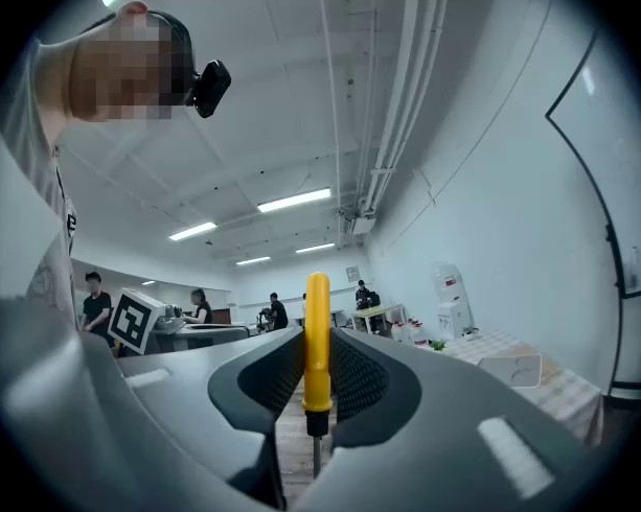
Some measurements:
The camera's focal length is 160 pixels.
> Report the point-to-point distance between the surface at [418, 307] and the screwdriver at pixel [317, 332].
about 3.18 m
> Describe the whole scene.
A fisheye view shows dark gripper jaws holding a screwdriver with a yellow handle. A person wearing a head strap with a black device leans in at the upper left, and other people in dark clothes are around tables in the background. The room has white walls, ceiling pipes and strip lights, with a checkered cloth on a table at the right.
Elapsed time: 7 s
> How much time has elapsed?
7 seconds
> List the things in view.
Screwdriver, gripper jaws, people, tables, black-and-white marker, checkered cloth, ceiling lights, pipes
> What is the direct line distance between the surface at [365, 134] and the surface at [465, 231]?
about 1.72 m
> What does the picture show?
A gripper holds a yellow-handled screwdriver upright in a white room where several people are working.
